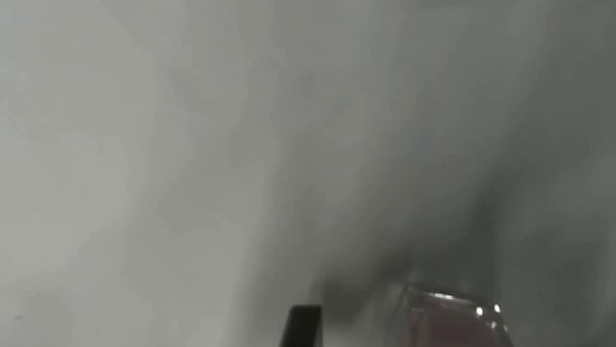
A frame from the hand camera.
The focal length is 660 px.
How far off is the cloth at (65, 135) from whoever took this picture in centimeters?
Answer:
17.9 cm.
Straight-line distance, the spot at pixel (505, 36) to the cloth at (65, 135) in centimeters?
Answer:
11.3 cm.
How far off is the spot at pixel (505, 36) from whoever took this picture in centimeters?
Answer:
16.1 cm.
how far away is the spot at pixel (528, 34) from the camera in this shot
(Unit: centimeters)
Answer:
16.0 cm.
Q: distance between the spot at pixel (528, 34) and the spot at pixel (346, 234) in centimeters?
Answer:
6.7 cm.
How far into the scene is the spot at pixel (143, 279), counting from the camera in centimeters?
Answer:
18.3 cm.
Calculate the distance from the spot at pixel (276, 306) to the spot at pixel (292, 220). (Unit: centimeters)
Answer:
2.5 cm.
